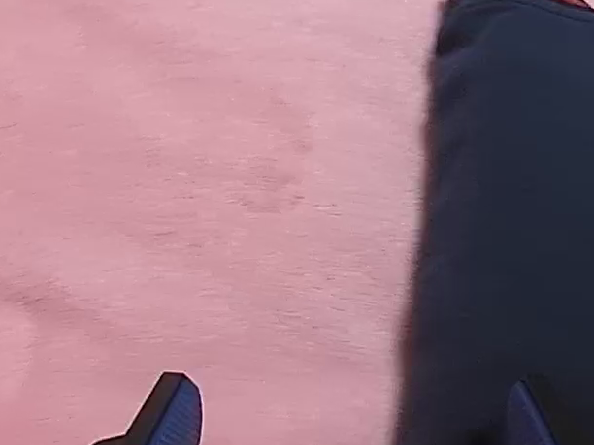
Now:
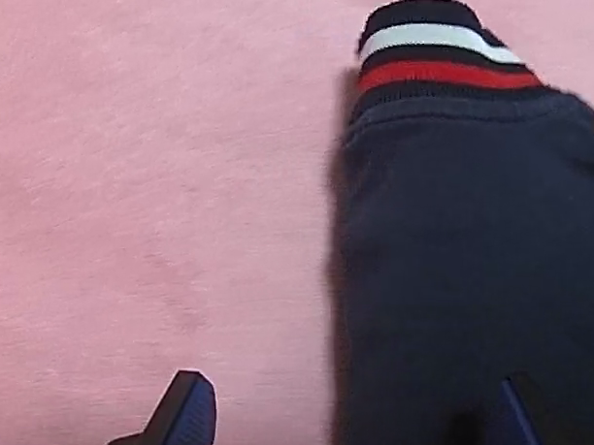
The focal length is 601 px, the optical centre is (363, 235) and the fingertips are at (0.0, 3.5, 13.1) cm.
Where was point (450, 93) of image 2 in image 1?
out of view
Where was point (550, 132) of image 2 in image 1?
out of view
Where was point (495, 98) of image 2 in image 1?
[560, 3]
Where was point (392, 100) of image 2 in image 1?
out of view
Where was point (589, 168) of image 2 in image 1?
out of view
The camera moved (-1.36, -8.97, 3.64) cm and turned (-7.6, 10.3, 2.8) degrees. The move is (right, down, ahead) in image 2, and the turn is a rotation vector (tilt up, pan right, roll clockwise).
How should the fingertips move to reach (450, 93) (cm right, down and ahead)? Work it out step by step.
Match in image 1: out of view, so can't triangulate
Estimated depth ≈ 18.7 cm
Right of the camera ≈ 2.8 cm
Down from the camera ≈ -4.6 cm
Offset = (right, down, depth) − fingertips = (2.8, -4.6, 18.7) − (0.0, 3.5, 13.1) = (2.8, -8.1, 5.6) cm
Would the fingertips close on that exact spot? no
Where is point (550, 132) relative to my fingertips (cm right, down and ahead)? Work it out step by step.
Match in image 1: out of view, so can't triangulate
Estimated depth ≈ 18.7 cm
Right of the camera ≈ 6.1 cm
Down from the camera ≈ -3.4 cm
Offset = (right, down, depth) − fingertips = (6.1, -3.4, 18.7) − (0.0, 3.5, 13.1) = (6.1, -6.9, 5.6) cm
Would the fingertips close on that exact spot? no
